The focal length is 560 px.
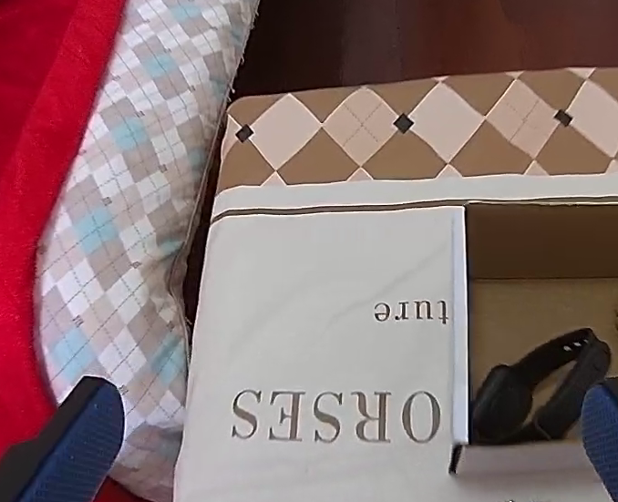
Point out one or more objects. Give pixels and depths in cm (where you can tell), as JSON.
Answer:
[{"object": "black band", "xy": [538, 392]}, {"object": "bed", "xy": [128, 74], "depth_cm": 46.2}]

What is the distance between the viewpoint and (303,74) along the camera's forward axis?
3.737 ft

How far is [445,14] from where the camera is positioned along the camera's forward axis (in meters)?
1.178

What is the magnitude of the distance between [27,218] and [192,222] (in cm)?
13.9

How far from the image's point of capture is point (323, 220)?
14.46 inches

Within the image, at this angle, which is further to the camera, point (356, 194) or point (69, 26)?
point (69, 26)

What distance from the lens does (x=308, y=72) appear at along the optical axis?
114.0cm

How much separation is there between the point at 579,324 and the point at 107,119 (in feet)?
1.234

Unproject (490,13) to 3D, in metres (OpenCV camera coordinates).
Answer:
(0.414, -0.545, 1.155)

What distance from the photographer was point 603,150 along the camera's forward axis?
356mm

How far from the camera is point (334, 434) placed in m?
0.291

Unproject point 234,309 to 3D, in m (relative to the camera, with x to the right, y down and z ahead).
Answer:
(-0.046, 0.036, 0.344)

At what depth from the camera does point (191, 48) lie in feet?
1.638

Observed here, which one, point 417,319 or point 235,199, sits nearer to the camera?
point 417,319

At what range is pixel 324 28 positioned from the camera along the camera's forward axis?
1.215m

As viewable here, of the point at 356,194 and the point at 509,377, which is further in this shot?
the point at 356,194

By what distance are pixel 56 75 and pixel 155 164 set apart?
0.128 meters

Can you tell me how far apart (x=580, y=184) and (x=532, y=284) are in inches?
3.47
